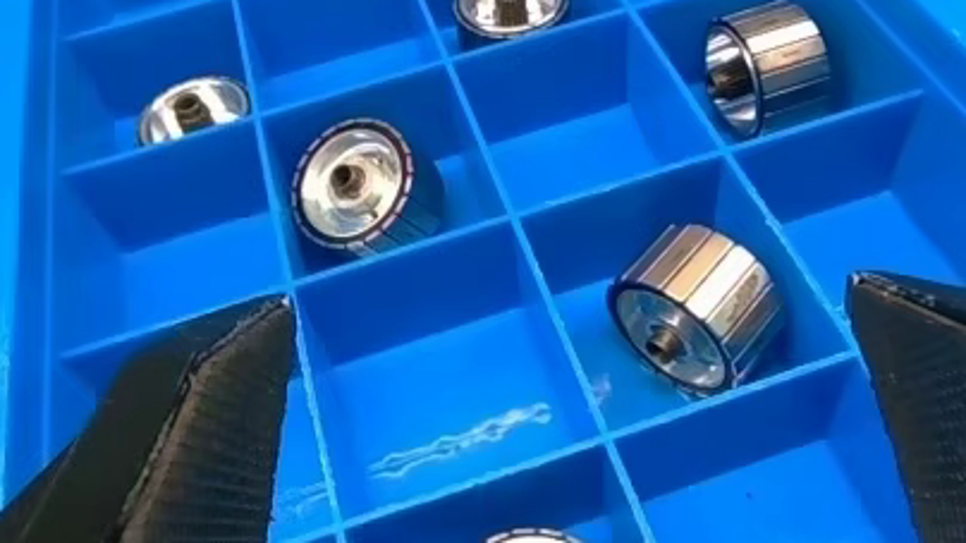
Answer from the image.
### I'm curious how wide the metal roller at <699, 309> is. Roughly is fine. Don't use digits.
three centimetres

